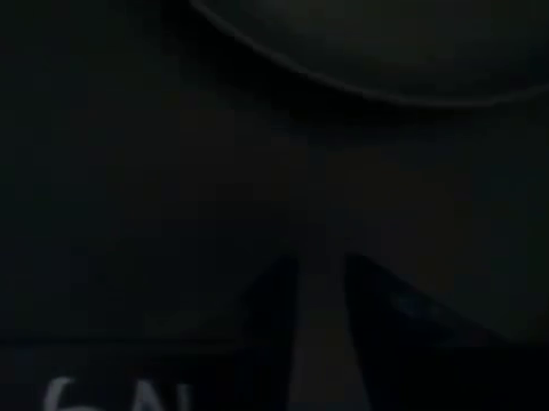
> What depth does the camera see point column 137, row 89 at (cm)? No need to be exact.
14 cm
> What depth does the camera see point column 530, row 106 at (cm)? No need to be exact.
17 cm
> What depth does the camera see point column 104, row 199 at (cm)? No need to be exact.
15 cm
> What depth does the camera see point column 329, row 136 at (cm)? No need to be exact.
15 cm
